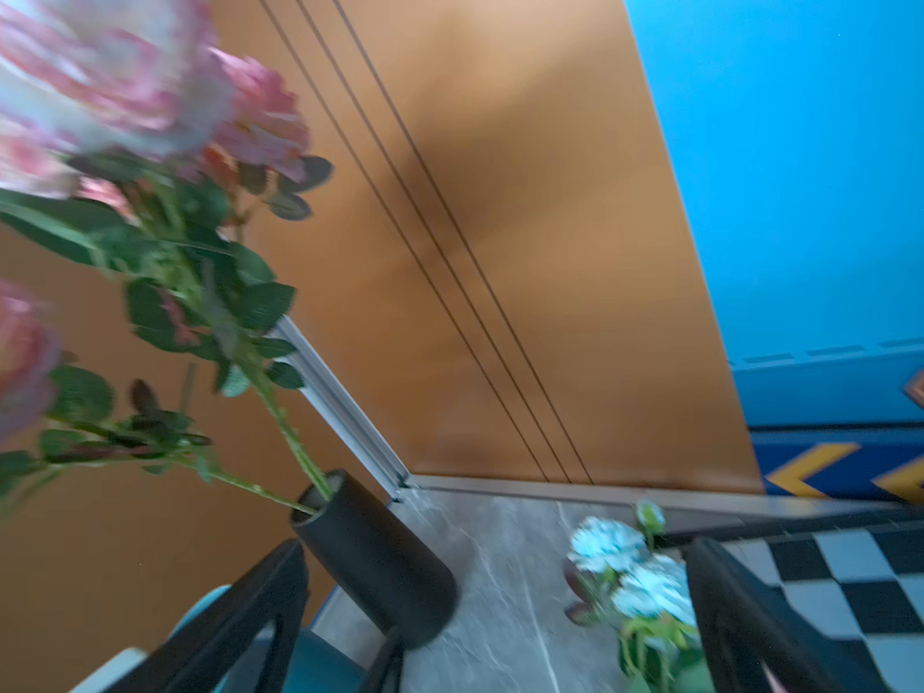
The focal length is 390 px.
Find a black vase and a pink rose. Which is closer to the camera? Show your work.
Black vase: pixel (379, 561), depth ≈ 41.3 cm
Pink rose: pixel (263, 136), depth ≈ 22.4 cm
Comparison: 22.4 < 41.3
Closer to the camera: pink rose
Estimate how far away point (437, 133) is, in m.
0.35
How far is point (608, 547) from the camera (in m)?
0.34
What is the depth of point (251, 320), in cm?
26.1
